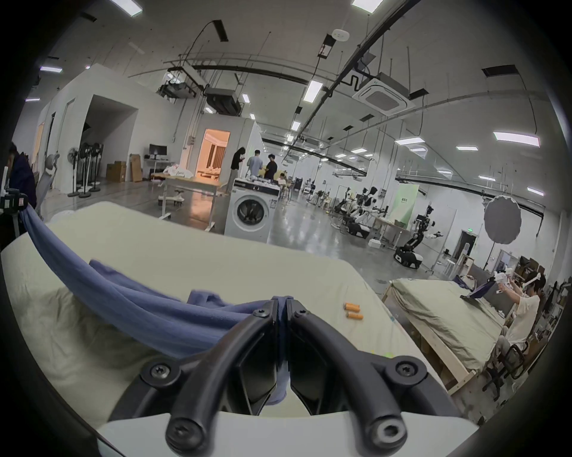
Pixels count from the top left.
Please report the distance between the lens and the spot at pixel (x=200, y=221). Answer in metres. No need to be exact. That's 2.6 m.
Roughly how far is the spot at pixel (x=364, y=267) from the spot at pixel (x=396, y=195) in the actual scene, in metres? No need to be exact. ~3.8 m
Give me the range from the camera to the spot at pixel (x=396, y=195). Answer in metres. No need to be exact. Approximately 4.9 m.
Say whether the spot at pixel (x=207, y=300) sits closer to the lens than the spot at pixel (x=328, y=201) does. Yes.
Is the spot at pixel (x=232, y=115) or the spot at pixel (x=330, y=237) the nearer one? Pretty sure it's the spot at pixel (x=330, y=237).
Give the depth of the spot at pixel (x=364, y=267) relative to the camera. Answer in metres. No need to be exact. It's about 2.6 m away.
